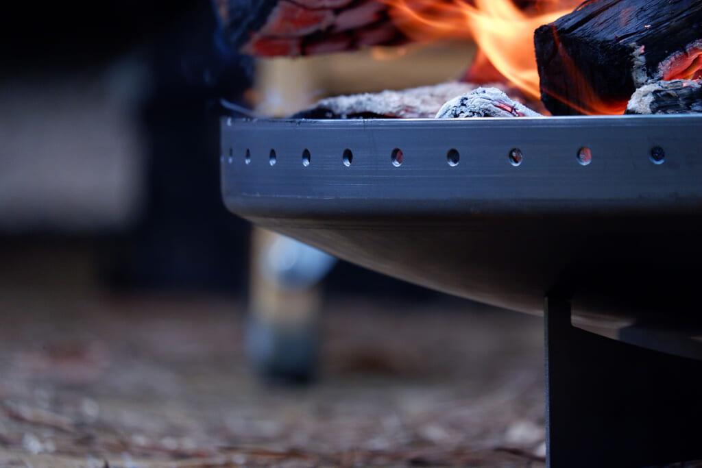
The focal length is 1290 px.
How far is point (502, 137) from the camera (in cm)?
82.0
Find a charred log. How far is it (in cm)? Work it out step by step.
Position in the image: (388, 104)
Opposite edges: (293, 116), (476, 87)
Apparent size = √((476 - 293)² + (116 - 87)²) = 185 px
Physical size ≈ 15.0 cm
Distance from the camera = focal length × physical size / apparent size = 1290 × 15.0 / 185 = 104.6 cm
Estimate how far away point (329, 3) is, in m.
1.08
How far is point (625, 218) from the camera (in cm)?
81.1
